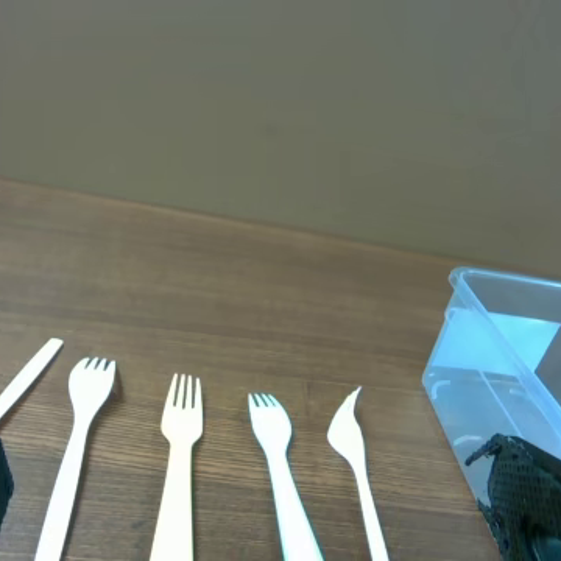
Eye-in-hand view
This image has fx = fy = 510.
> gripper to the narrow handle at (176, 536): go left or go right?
left
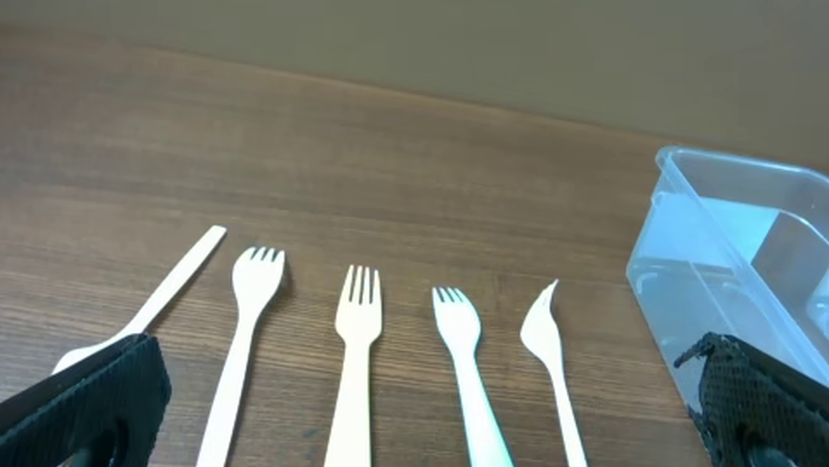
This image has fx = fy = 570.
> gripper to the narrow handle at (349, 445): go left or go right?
left
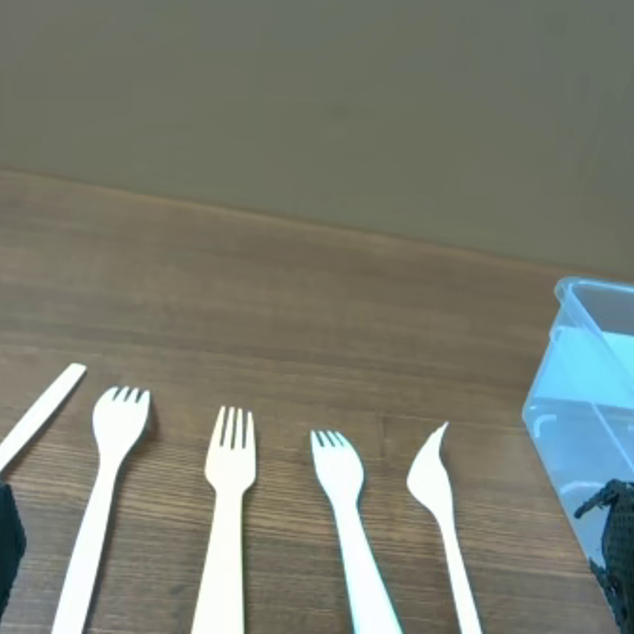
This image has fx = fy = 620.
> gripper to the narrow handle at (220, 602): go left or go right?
left
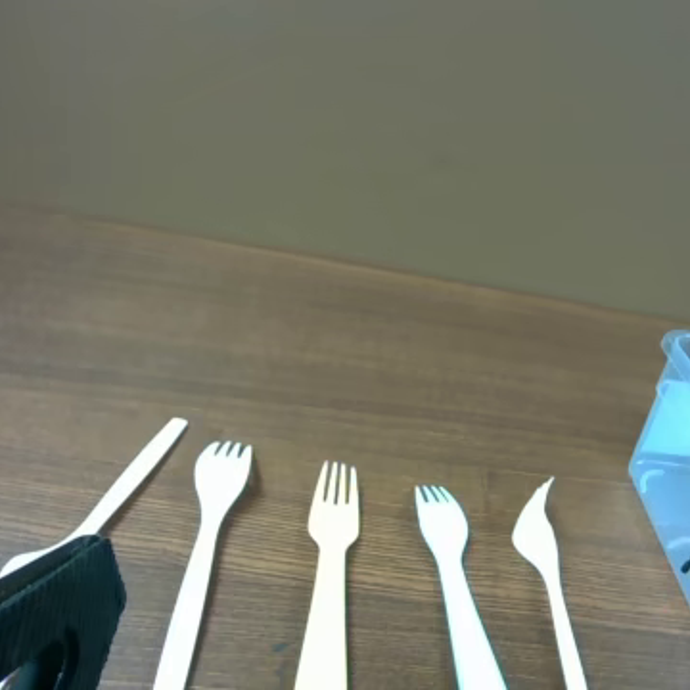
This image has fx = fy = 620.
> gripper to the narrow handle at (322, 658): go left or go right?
left
